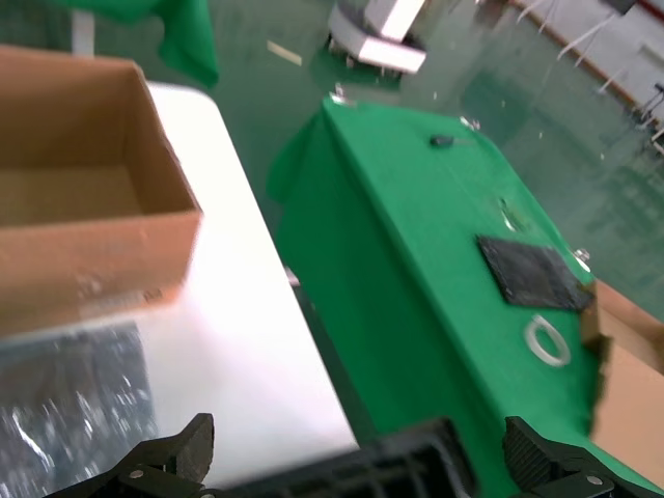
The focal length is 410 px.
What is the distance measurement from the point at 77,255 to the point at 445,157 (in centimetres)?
92.6

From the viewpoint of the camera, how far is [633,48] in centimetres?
562.1

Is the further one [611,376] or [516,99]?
[516,99]

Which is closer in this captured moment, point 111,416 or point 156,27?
point 111,416

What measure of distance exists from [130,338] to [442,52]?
434.0 centimetres

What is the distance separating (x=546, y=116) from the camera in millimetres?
4265

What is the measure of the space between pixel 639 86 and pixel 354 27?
5.167 meters

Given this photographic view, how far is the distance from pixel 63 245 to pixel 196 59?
1169 millimetres

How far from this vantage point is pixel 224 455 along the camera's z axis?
408 mm

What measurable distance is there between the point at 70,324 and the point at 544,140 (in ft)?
13.837

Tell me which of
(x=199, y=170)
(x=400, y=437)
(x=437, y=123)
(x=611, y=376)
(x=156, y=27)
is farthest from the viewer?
(x=156, y=27)

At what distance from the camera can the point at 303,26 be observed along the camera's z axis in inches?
117.06

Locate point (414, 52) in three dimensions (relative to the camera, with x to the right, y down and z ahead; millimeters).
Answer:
(561, -1395, 2829)

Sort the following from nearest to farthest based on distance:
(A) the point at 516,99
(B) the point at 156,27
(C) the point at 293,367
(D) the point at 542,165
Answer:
(C) the point at 293,367 < (B) the point at 156,27 < (D) the point at 542,165 < (A) the point at 516,99

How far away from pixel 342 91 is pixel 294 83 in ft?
1.131

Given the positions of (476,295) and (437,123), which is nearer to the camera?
(476,295)

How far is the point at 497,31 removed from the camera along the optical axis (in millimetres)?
5548

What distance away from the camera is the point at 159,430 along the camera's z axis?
39.1 centimetres

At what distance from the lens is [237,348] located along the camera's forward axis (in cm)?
48.6

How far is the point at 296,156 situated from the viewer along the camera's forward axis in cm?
106.3

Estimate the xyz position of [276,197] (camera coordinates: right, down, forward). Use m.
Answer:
(-0.163, -0.152, 1.151)

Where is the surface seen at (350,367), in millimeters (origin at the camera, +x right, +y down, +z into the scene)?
(36, 264, 924)

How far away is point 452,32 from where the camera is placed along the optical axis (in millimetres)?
4615
